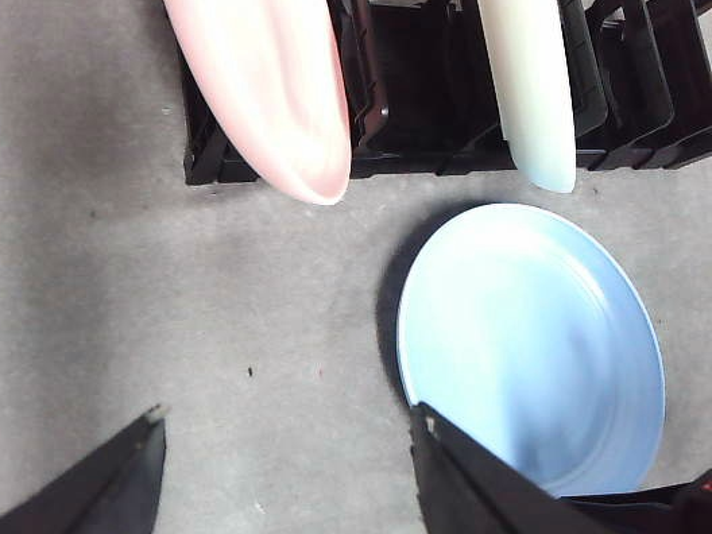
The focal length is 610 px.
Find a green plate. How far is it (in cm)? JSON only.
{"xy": [522, 61], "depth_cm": 29.1}
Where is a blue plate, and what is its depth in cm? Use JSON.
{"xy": [531, 339], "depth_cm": 41.7}
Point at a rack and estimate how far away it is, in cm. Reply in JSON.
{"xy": [416, 76], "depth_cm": 41.6}
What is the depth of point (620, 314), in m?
0.425
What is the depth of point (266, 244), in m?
0.368
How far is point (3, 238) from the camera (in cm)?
32.0
